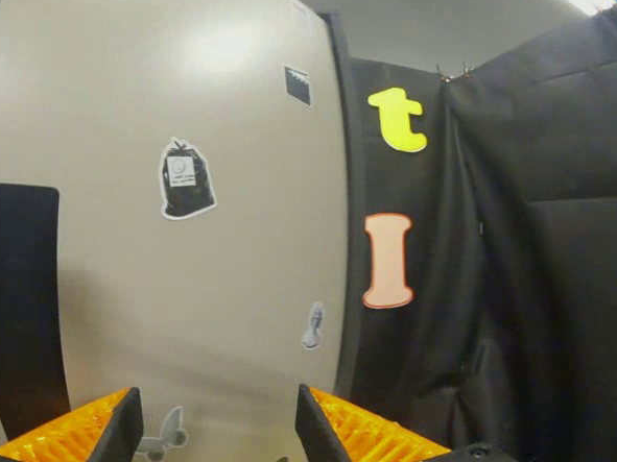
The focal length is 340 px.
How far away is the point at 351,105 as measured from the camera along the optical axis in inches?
14.65

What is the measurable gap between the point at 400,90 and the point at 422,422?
50.77 inches

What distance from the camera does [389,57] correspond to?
45.75 inches

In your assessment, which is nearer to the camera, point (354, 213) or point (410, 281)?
point (354, 213)

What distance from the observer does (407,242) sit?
1.01m

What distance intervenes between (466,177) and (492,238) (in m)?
0.25

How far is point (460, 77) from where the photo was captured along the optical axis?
1.07 meters

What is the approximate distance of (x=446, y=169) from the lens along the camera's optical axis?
42.43 inches

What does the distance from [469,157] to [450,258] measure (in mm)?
389

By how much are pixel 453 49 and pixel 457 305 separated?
47.53 inches

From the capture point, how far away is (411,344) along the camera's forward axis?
0.95 meters

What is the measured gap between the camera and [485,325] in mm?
928

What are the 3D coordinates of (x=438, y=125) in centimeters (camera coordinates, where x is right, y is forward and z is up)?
(49.9, 111.0, 43.1)

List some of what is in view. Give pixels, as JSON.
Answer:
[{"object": "dark handle strip", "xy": [20, 308]}, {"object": "cabinet door", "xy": [155, 235]}]

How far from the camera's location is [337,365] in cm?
34.4

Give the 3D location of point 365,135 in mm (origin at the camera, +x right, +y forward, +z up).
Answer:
(200, 1043, 350)

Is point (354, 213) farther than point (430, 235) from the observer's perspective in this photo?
No
